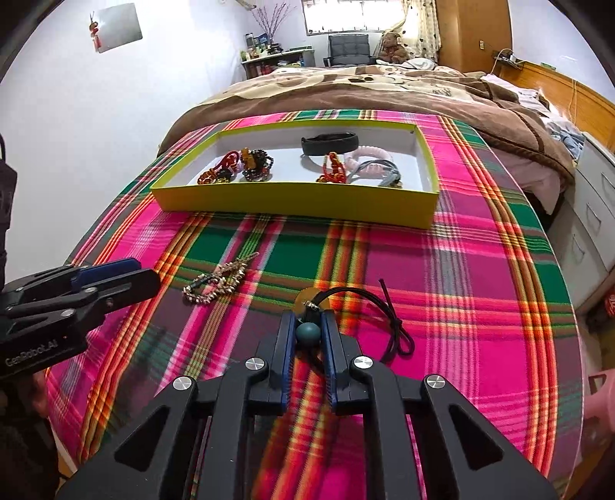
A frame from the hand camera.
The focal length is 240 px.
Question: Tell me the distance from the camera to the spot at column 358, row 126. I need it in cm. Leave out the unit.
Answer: 24.8

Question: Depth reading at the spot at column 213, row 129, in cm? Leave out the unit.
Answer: 42.7

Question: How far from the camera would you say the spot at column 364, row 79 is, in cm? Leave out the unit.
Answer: 81.7

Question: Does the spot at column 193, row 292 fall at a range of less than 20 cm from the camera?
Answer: Yes.

